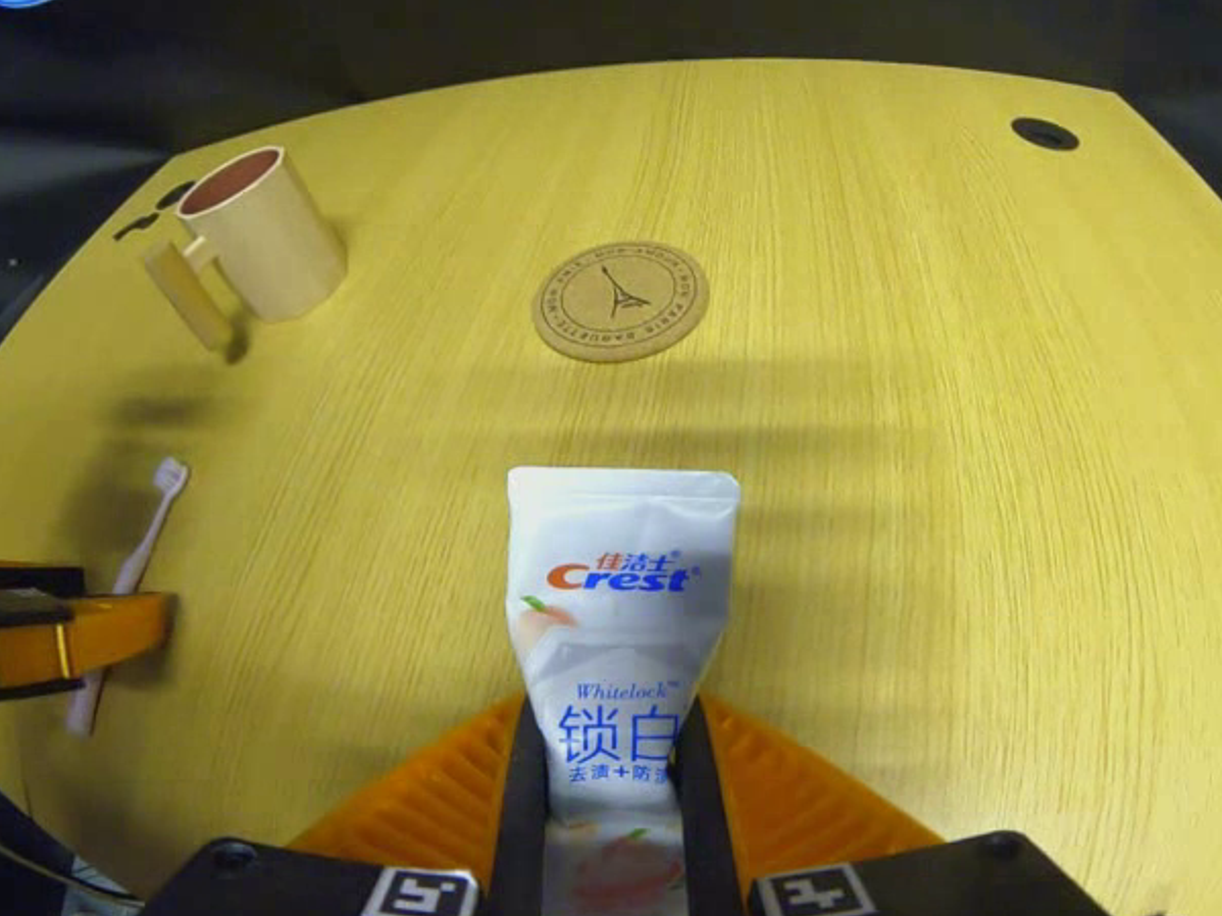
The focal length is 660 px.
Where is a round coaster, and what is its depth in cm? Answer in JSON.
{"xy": [625, 294], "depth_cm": 34.5}
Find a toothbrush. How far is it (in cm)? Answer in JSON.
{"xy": [170, 468], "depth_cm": 31.5}
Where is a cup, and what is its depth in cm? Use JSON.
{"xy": [251, 217], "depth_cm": 32.3}
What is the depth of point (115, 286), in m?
0.50
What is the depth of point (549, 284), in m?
0.36
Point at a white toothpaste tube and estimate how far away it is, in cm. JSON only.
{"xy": [615, 604], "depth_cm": 12.8}
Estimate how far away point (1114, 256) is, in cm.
30.1
